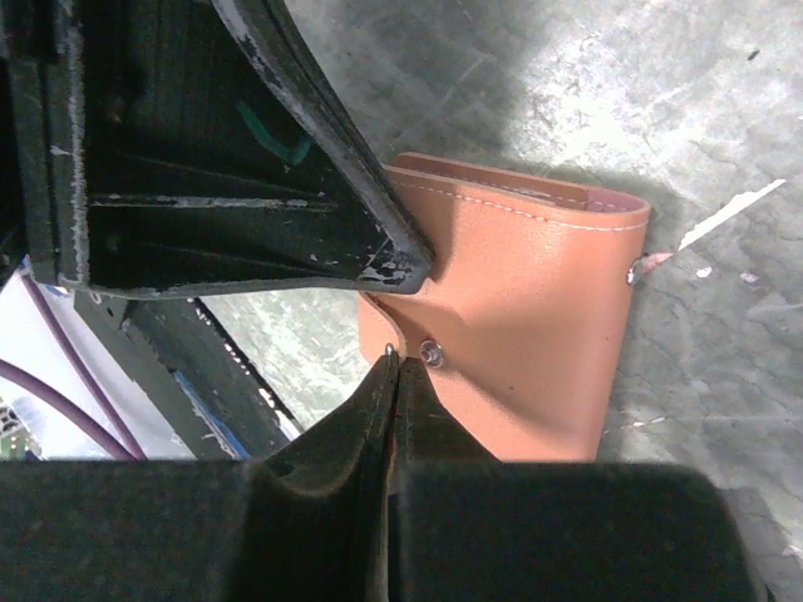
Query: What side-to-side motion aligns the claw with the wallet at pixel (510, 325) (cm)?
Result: 2.9 cm to the right
